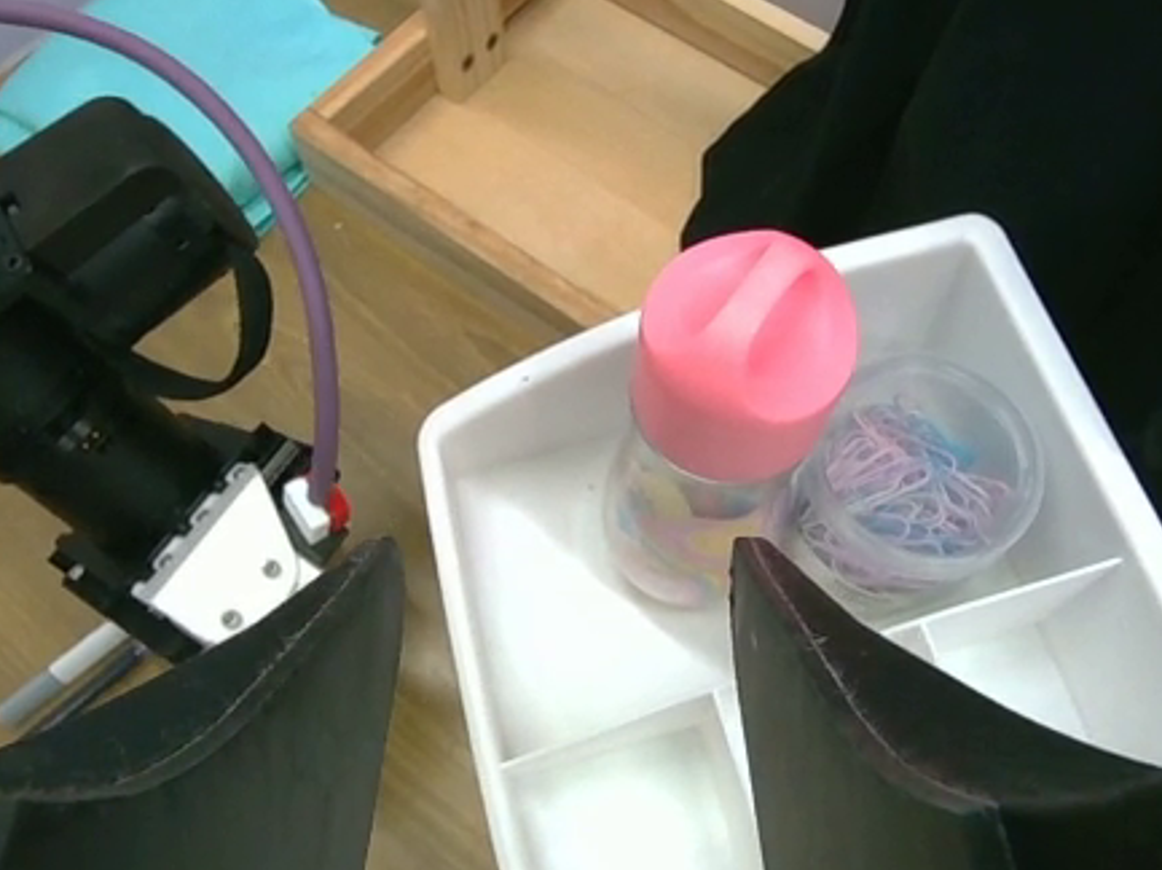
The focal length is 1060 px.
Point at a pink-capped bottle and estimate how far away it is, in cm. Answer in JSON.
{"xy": [750, 336], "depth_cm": 19.0}
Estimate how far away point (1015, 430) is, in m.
0.269
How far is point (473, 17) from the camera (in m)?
0.601
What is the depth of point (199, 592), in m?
0.329
